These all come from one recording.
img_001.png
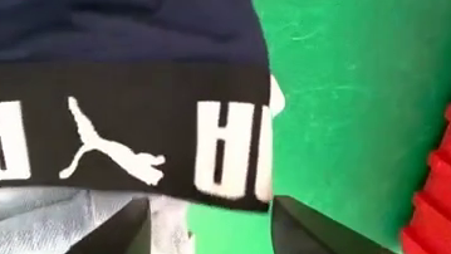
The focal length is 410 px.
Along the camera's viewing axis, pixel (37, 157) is 13.4 cm out.
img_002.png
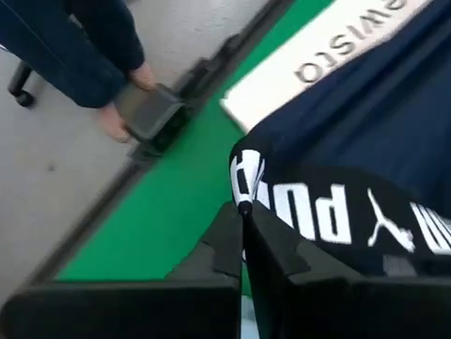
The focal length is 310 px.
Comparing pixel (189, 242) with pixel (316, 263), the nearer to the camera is pixel (316, 263).
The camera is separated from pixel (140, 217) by 27.0 cm.
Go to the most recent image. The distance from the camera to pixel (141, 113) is 23.1 cm.
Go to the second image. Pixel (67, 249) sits 26.8 cm from the camera.
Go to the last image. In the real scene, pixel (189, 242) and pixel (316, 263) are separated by 21.1 cm, point to point.
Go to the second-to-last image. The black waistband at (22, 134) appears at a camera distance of 13.1 cm.
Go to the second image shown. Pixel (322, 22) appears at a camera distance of 29.1 cm.
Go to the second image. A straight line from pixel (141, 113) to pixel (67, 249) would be 14.5 cm long.
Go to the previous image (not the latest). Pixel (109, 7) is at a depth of 13.3 cm.
